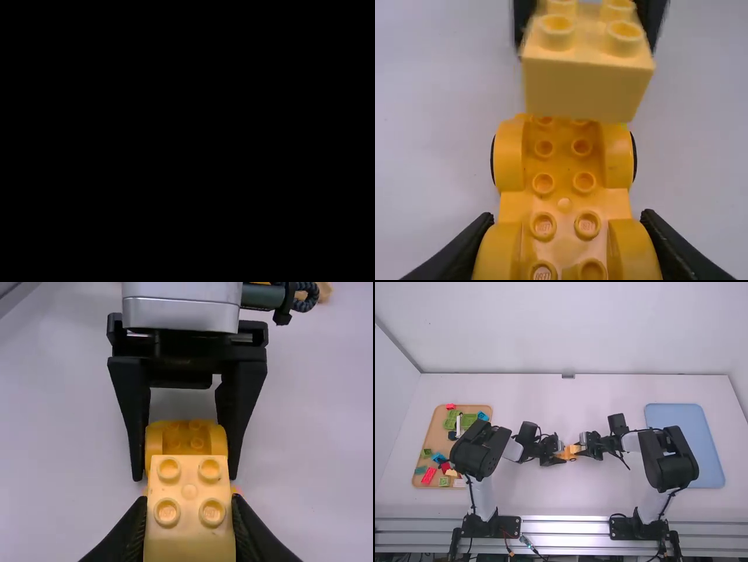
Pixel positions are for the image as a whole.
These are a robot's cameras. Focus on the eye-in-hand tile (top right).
* **Up/down (gripper camera) from the gripper axis to the studs at [582, 147]:** up
* **gripper lateral delta to the studs at [582, 147]:** right by 0.6 cm
* **the studs at [582, 147] depth along approach from fingertips:** 1.9 cm
